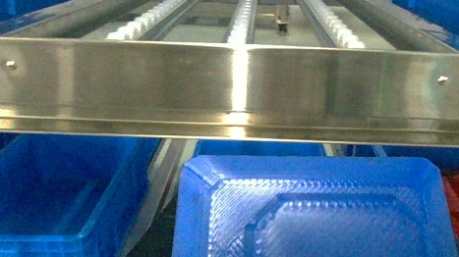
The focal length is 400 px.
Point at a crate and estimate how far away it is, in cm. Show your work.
Position in the image: (268, 226)
Edges: (174, 242), (454, 242)
Apparent size = 454 - 174 = 280 px
Physical size ≈ 4.4 cm
Depth = focal length × physical size / apparent size = 400 × 4.4 / 280 = 6.3 cm
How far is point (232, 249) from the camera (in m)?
0.06
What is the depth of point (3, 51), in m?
0.37
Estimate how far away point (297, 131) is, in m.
0.40
